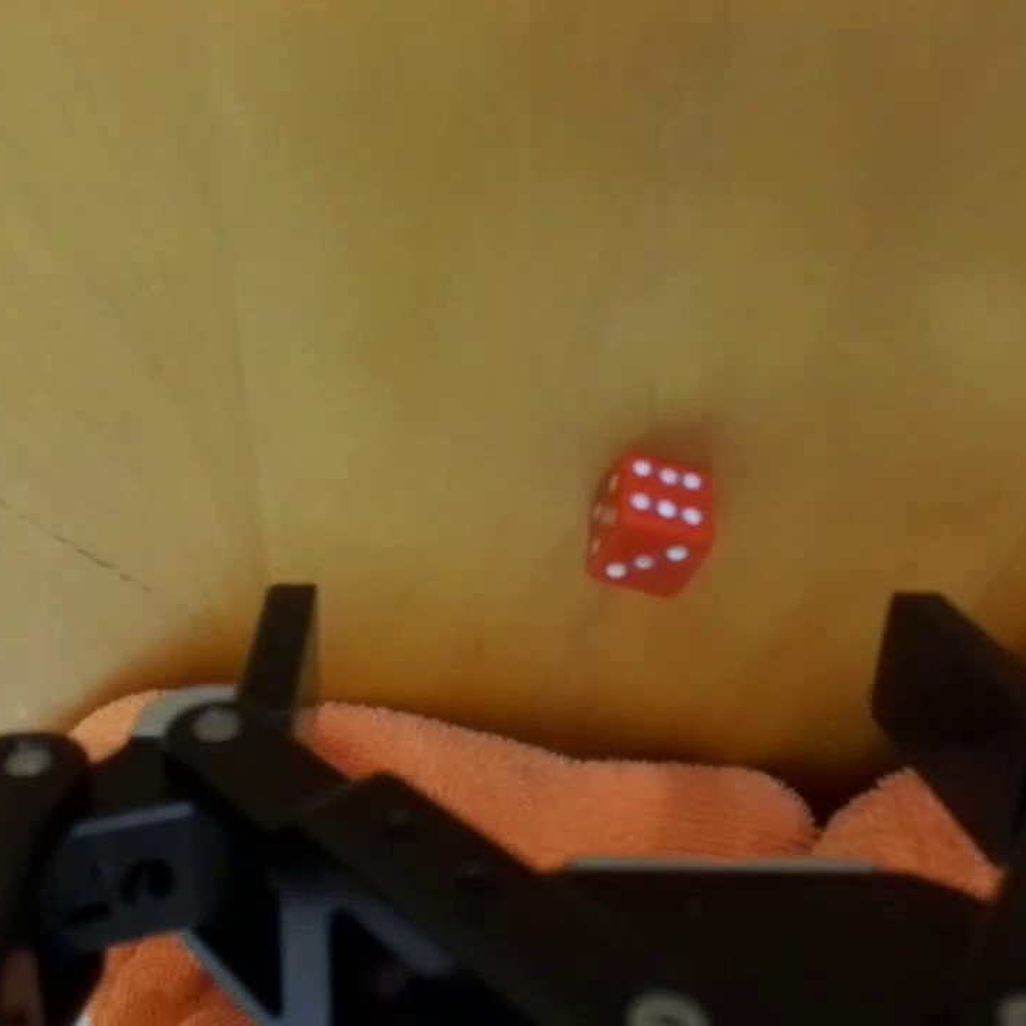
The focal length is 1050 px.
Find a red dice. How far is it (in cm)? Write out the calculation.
Position in the image: (650, 517)
Opposite edges: (638, 591), (667, 461)
Apparent span = √((667 − 638)² + (591 − 461)²) = 133 px
Real span ≈ 2.1 cm
Depth = focal length × real span ÷ apparent span = 1050 × 2.1 ÷ 133 = 16.6 cm
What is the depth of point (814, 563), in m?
0.18
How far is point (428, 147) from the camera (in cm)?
13.2
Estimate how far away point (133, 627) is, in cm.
22.4
